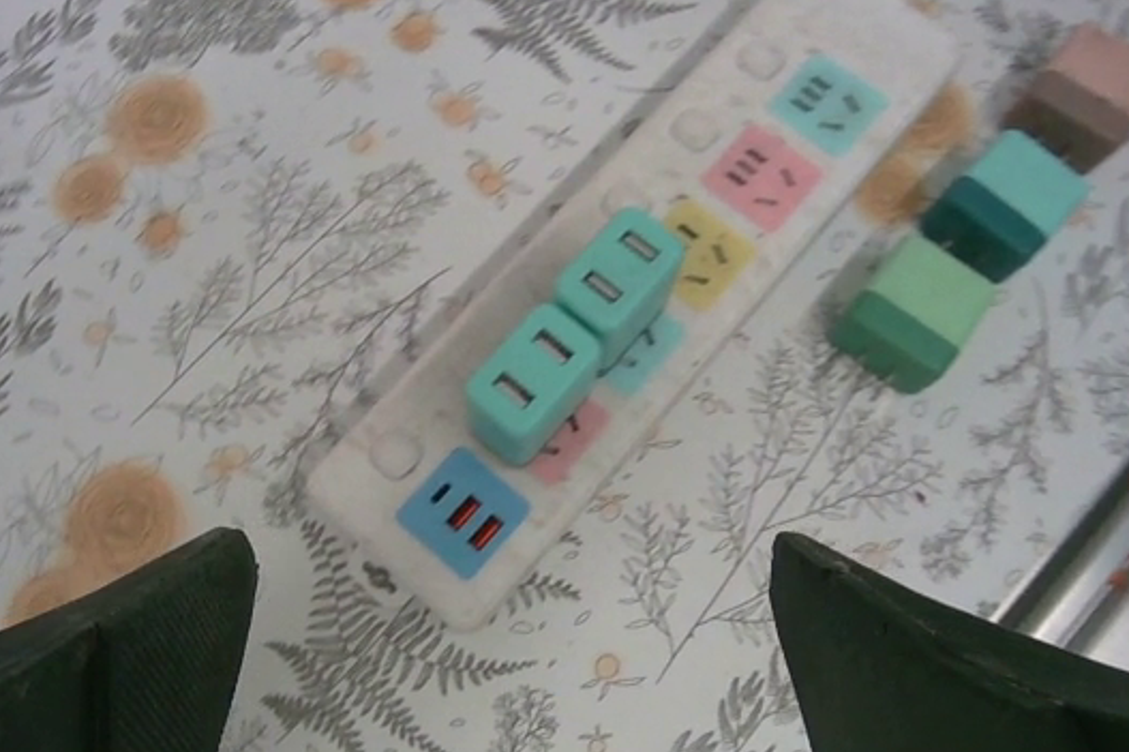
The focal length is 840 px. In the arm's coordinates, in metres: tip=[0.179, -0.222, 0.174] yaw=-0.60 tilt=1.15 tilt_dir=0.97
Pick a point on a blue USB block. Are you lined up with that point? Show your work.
Blue USB block: pixel (618, 283)
Going straight down, the gripper lands at: (510, 617)
Offset right in the image ≈ 0.032 m
Offset up in the image ≈ 0.093 m
Image right, in the arm's axes = (cos(yaw), sin(yaw)) = (cos(-0.60), sin(-0.60)) = (0.825, -0.565)
Image up, in the arm's axes = (-sin(yaw), cos(yaw)) = (0.565, 0.825)
Move = offset right × image right + offset up × image up = 0.032 × (0.825, -0.565) + 0.093 × (0.565, 0.825) = (0.079, 0.059) m
Target = tip + move = (0.179, -0.222) + (0.079, 0.059) = (0.258, -0.163) m
Distance to move = √(0.079² + 0.059²) = 0.099 m
Lined up (within 0.02 m)? 0.099 ≥ 0.02, so no
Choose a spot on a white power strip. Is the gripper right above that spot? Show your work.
White power strip: pixel (763, 140)
Going straight down, the gripper lands at: (510, 617)
Offset right in the image ≈ 0.095 m
Offset up in the image ≈ 0.174 m
Image right, in the arm's axes = (cos(yaw), sin(yaw)) = (cos(-0.60), sin(-0.60)) = (0.825, -0.565)
Image up, in the arm's axes = (-sin(yaw), cos(yaw)) = (0.565, 0.825)
Move = offset right × image right + offset up × image up = 0.095 × (0.825, -0.565) + 0.174 × (0.565, 0.825) = (0.177, 0.090) m
Target = tip + move = (0.179, -0.222) + (0.177, 0.090) = (0.356, -0.132) m
Distance to move = √(0.177² + 0.090²) = 0.199 m
Lined up (within 0.02 m)? 0.199 ≥ 0.02, so no
